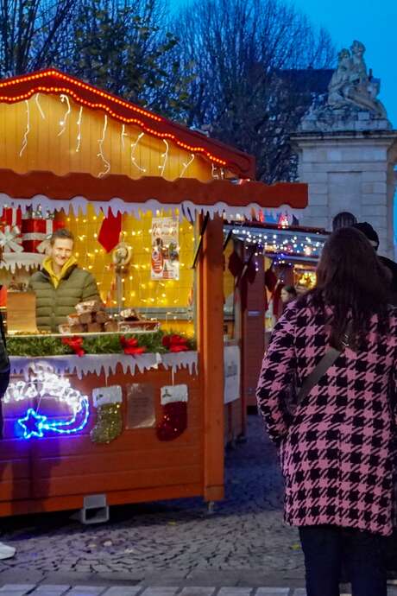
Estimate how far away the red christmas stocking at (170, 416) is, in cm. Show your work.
Opposite edges: (173, 384), (171, 440)
Physical span ≈ 40.0 cm
Apparent span = sqrt((173 - 171)^2 + (440 - 384)^2) = 56 px
Focal length ≈ 1090 px
Distance from the camera = focal length * physical span / apparent span = 1090 * 40.0 / 56 = 778.6 cm
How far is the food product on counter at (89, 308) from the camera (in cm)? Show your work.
Opposite edges: (74, 309), (103, 304)
Physical span ≈ 20.8 cm
Apparent span = sqrt((103 - 74)^2 + (309 - 304)^2) = 29 px
Distance from the camera = focal length * physical span / apparent span = 1090 * 20.8 / 29 = 781.8 cm
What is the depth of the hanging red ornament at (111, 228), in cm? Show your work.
Opposite edges: (118, 212), (107, 252)
Physical span ≈ 36.3 cm
Apparent span = sqrt((118 - 107)^2 + (252 - 212)^2) = 41 px
Distance from the camera = focal length * physical span / apparent span = 1090 * 36.3 / 41 = 965.0 cm
